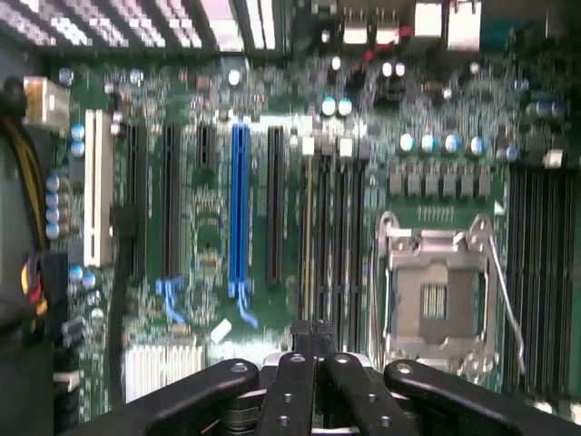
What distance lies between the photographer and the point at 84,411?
0.709ft

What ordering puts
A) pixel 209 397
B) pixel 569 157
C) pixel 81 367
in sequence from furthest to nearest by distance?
pixel 81 367 > pixel 569 157 > pixel 209 397

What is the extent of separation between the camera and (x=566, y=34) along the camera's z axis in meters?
0.190

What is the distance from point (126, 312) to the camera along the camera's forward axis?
0.214m

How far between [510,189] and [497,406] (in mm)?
167

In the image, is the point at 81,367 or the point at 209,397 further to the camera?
the point at 81,367

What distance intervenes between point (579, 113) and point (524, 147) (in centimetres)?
4.3

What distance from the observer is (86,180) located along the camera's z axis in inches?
7.81

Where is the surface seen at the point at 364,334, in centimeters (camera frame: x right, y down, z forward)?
(4.5, 6.7, 21.2)

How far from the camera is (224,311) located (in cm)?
21.5

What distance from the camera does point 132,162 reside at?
0.205 metres

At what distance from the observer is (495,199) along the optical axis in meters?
0.213

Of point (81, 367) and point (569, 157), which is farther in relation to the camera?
point (81, 367)

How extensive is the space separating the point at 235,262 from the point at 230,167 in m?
0.056

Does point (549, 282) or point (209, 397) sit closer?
point (209, 397)

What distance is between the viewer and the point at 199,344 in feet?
0.703

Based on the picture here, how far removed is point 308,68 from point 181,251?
0.437ft

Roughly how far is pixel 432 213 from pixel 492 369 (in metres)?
0.102

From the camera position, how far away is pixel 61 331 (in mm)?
205

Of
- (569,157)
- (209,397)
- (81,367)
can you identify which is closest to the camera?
(209,397)

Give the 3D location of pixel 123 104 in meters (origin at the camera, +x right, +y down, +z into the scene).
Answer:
(-0.099, -0.070, 0.212)

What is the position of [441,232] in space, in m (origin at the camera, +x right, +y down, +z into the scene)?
(0.090, 0.006, 0.211)
